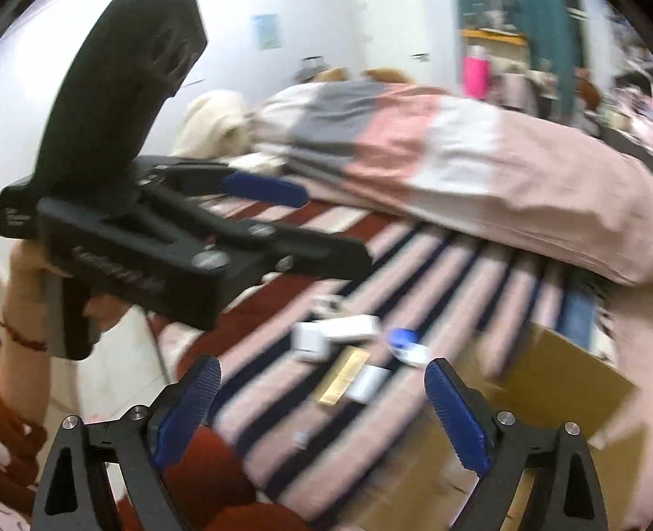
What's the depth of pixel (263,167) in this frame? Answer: Estimated at 67.0 centimetres.
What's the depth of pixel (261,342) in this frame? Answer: Estimated at 37.2 centimetres.
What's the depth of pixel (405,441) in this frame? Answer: Estimated at 24.6 centimetres.
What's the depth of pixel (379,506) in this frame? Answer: Estimated at 19.1 centimetres.
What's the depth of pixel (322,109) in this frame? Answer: Estimated at 65.0 centimetres.
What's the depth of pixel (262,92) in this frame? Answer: Estimated at 210.6 centimetres.
